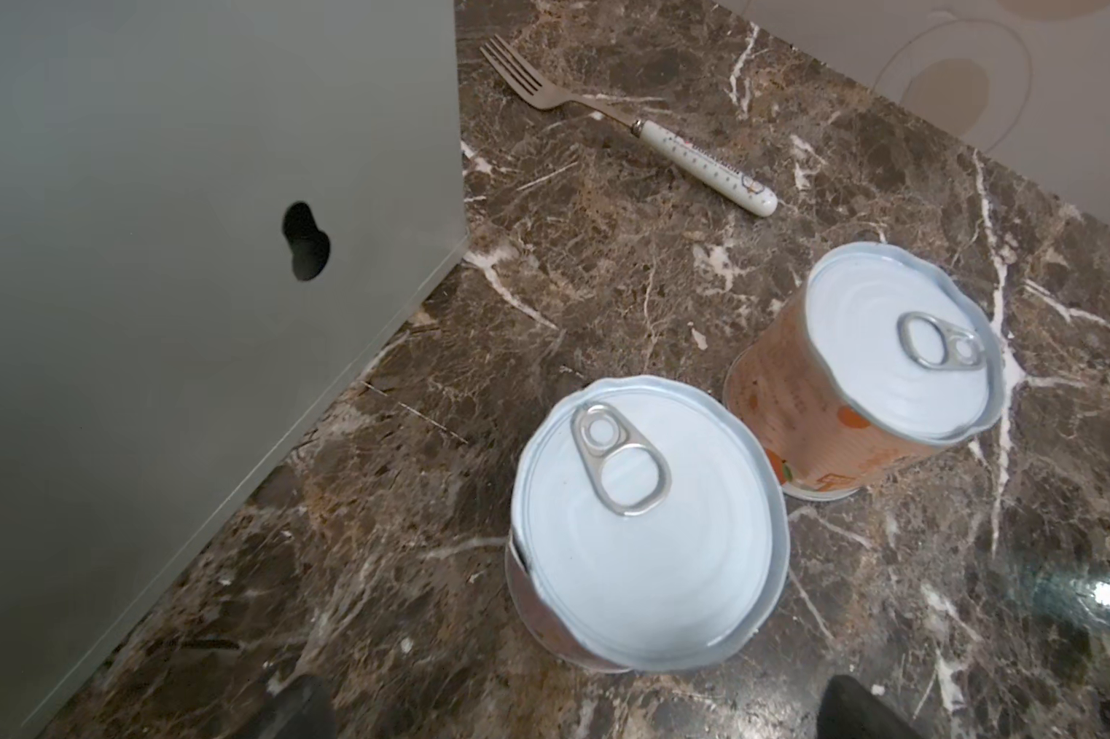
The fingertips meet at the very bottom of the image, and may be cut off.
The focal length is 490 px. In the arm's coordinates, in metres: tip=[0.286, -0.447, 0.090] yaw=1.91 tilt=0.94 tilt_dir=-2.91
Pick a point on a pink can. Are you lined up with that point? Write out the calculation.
Pink can: pixel (645, 518)
Going straight down, the gripper lands at: (535, 699)
Gap right in the picture ≈ 0.023 m
Gap up in the picture ≈ 0.040 m
Picture right, in the arm's axes = (cos(yaw), sin(yaw)) = (cos(1.91), sin(1.91)) = (-0.333, 0.943)
Picture up, in the arm's axes = (-sin(yaw), cos(yaw)) = (-0.943, -0.333)
Move = gap right × picture right + gap up × picture up = 0.023 × (-0.333, 0.943) + 0.040 × (-0.943, -0.333) = (-0.045, 0.008) m
Goal = tip + move = (0.286, -0.447) + (-0.045, 0.008) = (0.241, -0.439) m
Distance to move = √((-0.045)² + 0.008²) = 0.046 m
Lined up (within 0.02 m)? 0.046 ≥ 0.02, so no
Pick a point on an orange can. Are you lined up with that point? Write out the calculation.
Orange can: pixel (904, 351)
Going straight down, the gripper lands at: (535, 699)
Gap right in the picture ≈ 0.116 m
Gap up in the picture ≈ 0.097 m
Picture right, in the arm's axes = (cos(yaw), sin(yaw)) = (cos(1.91), sin(1.91)) = (-0.333, 0.943)
Picture up, in the arm's axes = (-sin(yaw), cos(yaw)) = (-0.943, -0.333)
Move = gap right × picture right + gap up × picture up = 0.116 × (-0.333, 0.943) + 0.097 × (-0.943, -0.333) = (-0.130, 0.077) m
Goal = tip + move = (0.286, -0.447) + (-0.130, 0.077) = (0.156, -0.370) m
Distance to move = √((-0.130)² + 0.077²) = 0.151 m
Lined up (within 0.02 m)? 0.151 ≥ 0.02, so no
